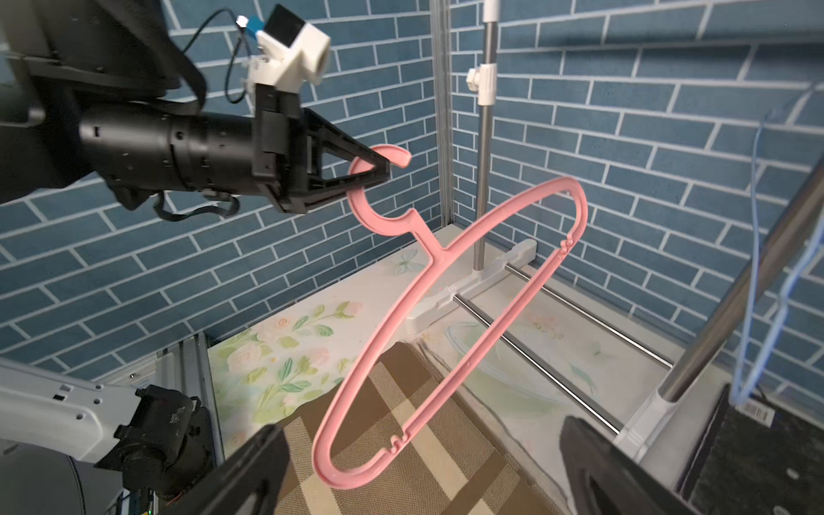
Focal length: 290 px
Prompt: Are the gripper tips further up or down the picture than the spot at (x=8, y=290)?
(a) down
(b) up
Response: a

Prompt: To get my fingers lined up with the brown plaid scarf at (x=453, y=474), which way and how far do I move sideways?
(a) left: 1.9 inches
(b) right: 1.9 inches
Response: b

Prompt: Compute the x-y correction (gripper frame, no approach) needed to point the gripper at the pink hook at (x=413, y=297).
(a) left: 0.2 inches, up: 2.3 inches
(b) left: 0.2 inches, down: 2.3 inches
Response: b

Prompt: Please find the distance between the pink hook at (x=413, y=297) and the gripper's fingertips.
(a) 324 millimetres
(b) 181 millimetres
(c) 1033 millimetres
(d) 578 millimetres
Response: b

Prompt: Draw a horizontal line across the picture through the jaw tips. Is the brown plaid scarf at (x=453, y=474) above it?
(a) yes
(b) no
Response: b

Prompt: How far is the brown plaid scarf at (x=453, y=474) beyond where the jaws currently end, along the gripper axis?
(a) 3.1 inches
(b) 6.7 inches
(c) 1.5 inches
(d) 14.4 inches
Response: b

